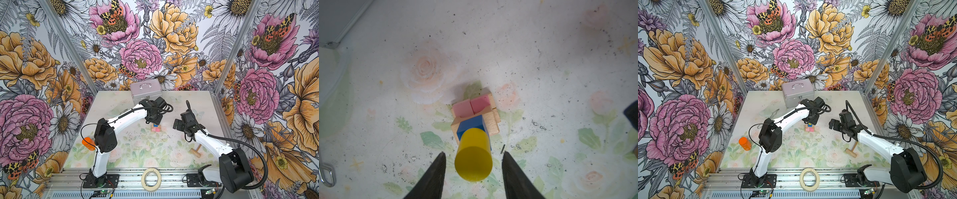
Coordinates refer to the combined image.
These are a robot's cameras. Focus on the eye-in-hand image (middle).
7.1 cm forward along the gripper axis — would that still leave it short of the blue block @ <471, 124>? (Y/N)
N
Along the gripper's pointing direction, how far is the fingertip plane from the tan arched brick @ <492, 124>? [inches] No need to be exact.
2 in
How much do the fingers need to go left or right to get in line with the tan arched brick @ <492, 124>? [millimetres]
25 mm to the right
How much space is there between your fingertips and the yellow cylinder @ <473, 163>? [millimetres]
8 mm
